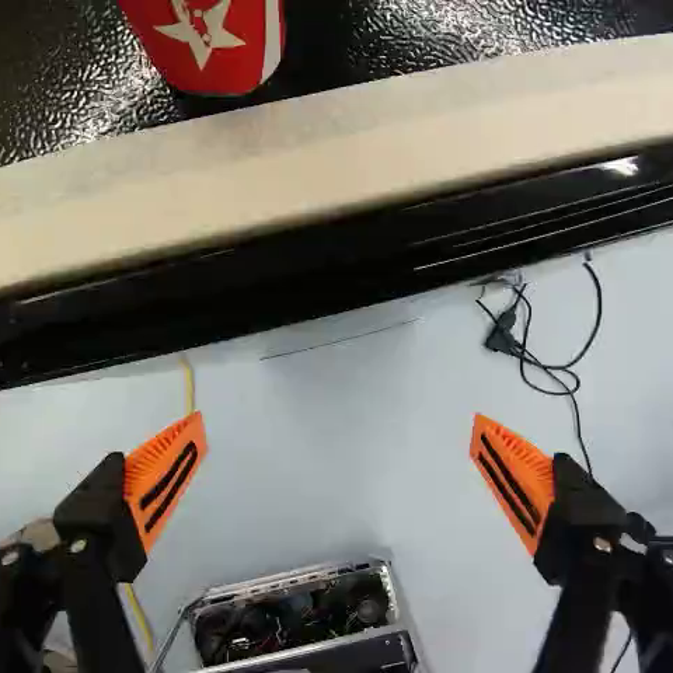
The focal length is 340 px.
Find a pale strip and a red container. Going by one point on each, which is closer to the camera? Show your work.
Pale strip: at (117, 202), depth ≈ 14.1 cm
Red container: at (219, 48), depth ≈ 11.7 cm
Comparison: 11.7 < 14.1
Closer: red container
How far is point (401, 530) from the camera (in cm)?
95.8
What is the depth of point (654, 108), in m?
0.15
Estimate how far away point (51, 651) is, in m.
0.76
